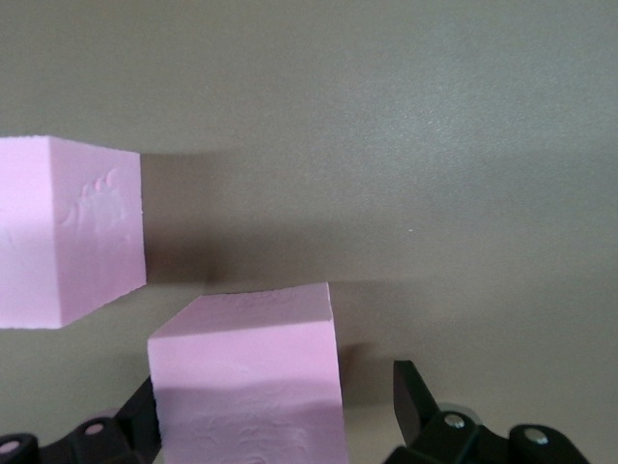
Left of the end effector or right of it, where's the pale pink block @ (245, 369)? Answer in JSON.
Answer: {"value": "left"}
